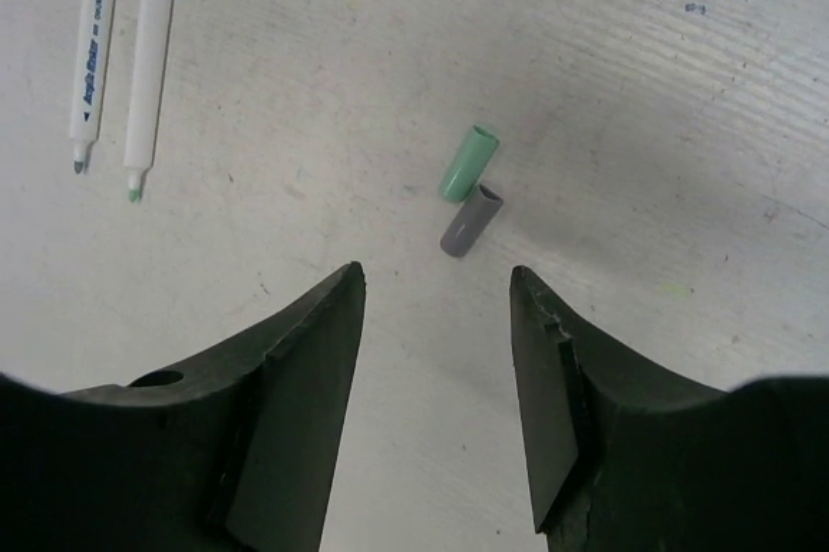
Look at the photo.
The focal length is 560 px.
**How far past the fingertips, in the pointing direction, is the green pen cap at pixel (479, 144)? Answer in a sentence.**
Moving straight along its axis, the tool tip reaches the level of the green pen cap at pixel (479, 144) after 8 centimetres.

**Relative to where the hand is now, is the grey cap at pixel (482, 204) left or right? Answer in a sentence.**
Horizontally, the grey cap at pixel (482, 204) is offset from the gripper to the right.

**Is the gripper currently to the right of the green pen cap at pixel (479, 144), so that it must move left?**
No.

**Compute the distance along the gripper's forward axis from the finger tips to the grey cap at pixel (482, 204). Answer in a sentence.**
The gripper's remaining advance to be level with the grey cap at pixel (482, 204) is 6 centimetres.

